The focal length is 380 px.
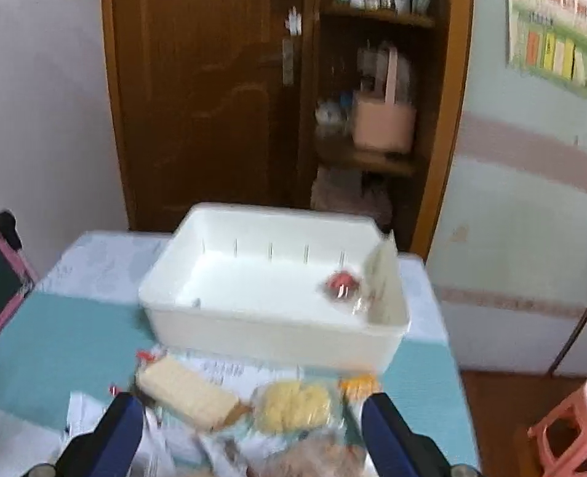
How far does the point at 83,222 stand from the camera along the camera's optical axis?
55.29 inches

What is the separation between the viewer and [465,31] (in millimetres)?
715

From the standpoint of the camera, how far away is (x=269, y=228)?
599 mm

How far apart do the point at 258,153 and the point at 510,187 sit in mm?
1035

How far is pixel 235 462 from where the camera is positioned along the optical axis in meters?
0.314

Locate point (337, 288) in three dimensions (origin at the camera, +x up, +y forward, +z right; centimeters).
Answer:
(-7.0, 53.4, 6.3)

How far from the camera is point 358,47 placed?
131.2 cm

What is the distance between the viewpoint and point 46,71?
3.397 ft

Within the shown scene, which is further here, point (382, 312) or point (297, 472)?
point (382, 312)

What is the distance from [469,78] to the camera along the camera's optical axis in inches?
31.11

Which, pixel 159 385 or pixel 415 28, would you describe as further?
pixel 415 28

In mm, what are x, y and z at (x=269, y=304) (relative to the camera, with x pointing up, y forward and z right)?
(-95, 530, -34)

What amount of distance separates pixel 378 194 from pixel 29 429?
49.82 inches

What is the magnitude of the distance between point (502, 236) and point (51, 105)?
1549 mm

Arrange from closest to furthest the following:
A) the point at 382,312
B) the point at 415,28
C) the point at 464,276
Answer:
the point at 382,312 → the point at 415,28 → the point at 464,276

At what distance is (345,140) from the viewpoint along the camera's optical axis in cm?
116.3

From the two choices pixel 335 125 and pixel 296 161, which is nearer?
pixel 335 125

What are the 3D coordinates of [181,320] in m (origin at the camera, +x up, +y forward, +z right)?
(-0.091, 0.401, -0.125)

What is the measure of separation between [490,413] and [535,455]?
0.246 metres

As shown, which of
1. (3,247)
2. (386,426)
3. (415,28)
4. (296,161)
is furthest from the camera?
(296,161)

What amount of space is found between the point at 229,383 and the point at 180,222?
150.3 cm

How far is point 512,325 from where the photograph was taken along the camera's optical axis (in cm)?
114.1

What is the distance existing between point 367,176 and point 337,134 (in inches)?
11.60
